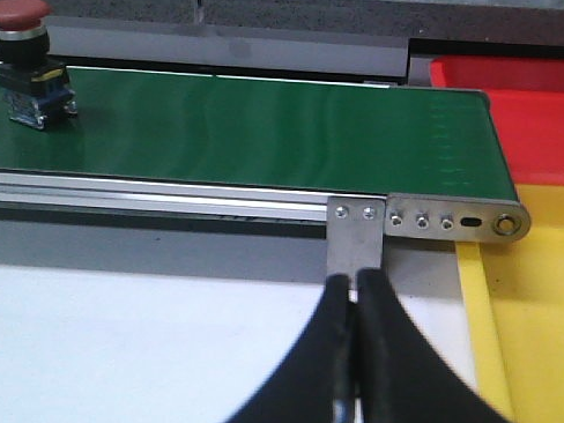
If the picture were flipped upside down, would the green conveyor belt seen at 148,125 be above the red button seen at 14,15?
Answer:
yes
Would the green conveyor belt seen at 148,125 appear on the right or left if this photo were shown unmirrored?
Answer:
left
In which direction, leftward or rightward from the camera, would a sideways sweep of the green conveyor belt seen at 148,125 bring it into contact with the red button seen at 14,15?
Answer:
leftward
